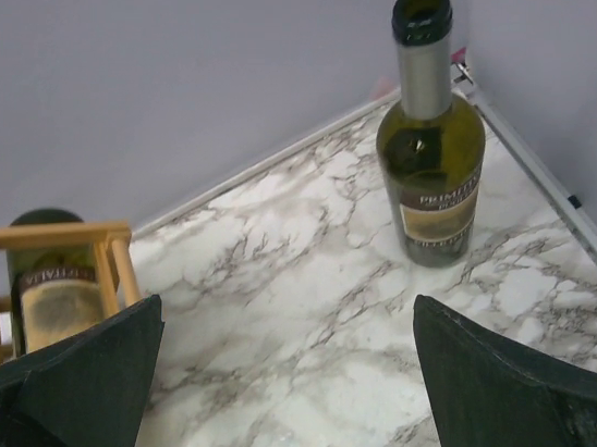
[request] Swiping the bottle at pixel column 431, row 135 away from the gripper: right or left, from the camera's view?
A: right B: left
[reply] A
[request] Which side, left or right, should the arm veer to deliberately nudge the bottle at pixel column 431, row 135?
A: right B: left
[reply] A
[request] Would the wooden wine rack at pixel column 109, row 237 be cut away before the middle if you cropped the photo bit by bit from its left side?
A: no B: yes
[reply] B
